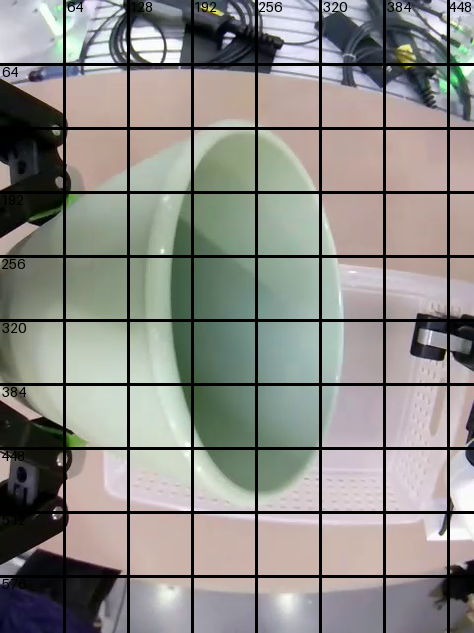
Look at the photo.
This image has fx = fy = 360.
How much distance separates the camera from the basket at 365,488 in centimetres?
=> about 30.5 cm
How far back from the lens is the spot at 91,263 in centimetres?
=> about 6.1 cm
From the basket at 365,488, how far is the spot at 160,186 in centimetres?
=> about 34.7 cm
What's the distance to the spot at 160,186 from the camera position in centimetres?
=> about 5.5 cm
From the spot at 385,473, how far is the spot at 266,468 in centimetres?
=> about 32.5 cm
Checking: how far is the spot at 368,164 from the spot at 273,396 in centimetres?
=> about 29.4 cm
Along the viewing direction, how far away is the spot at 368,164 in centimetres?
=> about 31.2 cm
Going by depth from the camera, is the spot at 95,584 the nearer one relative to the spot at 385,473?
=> no
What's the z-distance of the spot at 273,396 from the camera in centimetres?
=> about 11.2 cm
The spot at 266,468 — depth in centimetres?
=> about 8.8 cm
